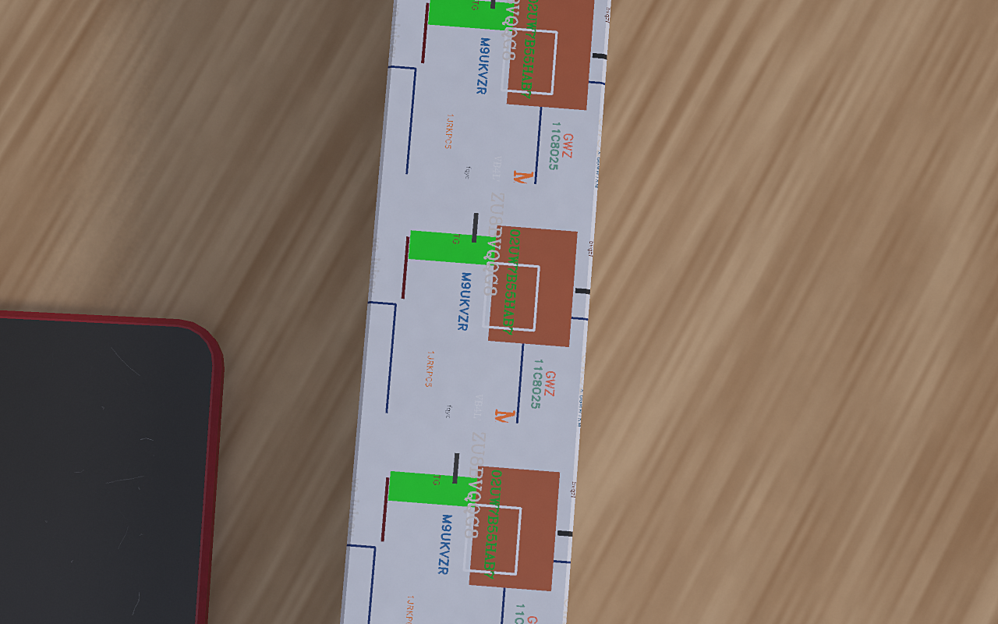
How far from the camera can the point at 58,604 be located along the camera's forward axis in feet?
1.505

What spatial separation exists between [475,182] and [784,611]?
0.124 meters

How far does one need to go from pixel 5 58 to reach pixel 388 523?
5.97 inches

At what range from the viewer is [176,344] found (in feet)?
1.531

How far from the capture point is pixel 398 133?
1.437 feet

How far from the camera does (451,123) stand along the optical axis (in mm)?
438

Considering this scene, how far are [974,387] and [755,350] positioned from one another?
5.2cm

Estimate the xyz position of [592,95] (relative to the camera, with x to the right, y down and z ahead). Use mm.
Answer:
(20, -47, 439)

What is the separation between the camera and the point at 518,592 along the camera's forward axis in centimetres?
42.6

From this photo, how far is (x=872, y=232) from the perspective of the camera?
480mm

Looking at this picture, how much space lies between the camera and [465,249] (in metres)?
0.435

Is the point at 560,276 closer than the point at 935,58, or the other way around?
the point at 560,276

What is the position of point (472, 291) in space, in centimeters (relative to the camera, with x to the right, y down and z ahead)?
(-0.6, -0.4, 43.4)

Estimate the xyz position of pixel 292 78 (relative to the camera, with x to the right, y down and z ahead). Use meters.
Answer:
(-0.049, -0.055, 0.483)

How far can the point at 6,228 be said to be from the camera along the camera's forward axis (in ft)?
1.569

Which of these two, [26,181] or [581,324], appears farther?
[26,181]

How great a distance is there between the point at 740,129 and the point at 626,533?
0.326ft

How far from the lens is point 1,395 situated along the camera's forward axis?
0.465m

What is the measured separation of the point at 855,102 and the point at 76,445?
0.199 meters

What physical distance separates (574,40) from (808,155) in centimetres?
7.4

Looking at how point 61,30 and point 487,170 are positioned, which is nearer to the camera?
point 487,170
